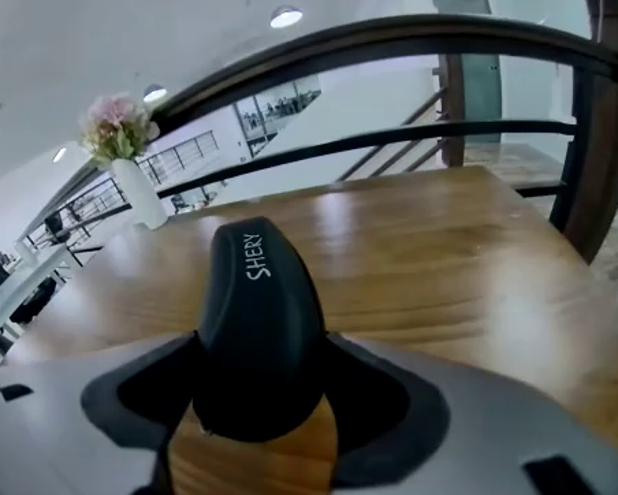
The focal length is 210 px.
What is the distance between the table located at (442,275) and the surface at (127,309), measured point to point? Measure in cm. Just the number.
41.6

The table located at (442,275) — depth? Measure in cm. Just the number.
20.0

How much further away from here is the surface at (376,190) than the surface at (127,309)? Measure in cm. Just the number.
11.7

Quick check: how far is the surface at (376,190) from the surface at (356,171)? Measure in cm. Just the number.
160.8

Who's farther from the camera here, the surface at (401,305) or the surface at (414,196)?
surface at (414,196)

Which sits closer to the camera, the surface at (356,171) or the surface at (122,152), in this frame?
surface at (122,152)

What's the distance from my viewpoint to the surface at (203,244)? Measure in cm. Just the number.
34.5

